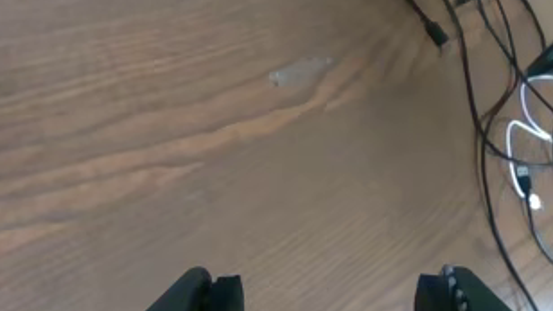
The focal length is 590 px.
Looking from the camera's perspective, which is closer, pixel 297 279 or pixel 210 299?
pixel 210 299

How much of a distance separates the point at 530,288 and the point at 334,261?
0.259 metres

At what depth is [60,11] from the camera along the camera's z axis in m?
0.421

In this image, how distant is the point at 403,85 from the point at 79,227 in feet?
1.197

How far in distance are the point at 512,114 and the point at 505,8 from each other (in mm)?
194

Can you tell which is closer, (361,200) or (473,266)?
(361,200)

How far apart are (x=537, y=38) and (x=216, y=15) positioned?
0.559 m

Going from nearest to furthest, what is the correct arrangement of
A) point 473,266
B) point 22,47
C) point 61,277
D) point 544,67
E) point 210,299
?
1. point 210,299
2. point 61,277
3. point 22,47
4. point 544,67
5. point 473,266

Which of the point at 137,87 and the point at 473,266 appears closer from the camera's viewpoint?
the point at 137,87

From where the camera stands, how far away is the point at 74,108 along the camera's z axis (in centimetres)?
40.2

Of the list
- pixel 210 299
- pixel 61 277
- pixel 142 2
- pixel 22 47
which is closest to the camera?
pixel 210 299

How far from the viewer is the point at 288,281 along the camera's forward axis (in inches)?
17.59

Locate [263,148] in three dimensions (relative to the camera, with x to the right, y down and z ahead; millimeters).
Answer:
(-10, -7, 478)

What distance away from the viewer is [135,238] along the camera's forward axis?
0.394 m

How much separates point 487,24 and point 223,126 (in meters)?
0.469

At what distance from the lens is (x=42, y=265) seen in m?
0.359

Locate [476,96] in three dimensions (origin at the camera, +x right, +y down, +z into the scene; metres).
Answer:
(0.242, -0.071, 0.682)

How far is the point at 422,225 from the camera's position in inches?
21.54

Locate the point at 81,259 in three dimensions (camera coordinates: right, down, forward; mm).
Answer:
(-116, 62, 372)

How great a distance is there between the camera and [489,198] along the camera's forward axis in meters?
0.620

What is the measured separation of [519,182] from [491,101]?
0.105 m

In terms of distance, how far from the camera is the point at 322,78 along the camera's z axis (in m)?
0.544

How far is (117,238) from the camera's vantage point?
0.389m
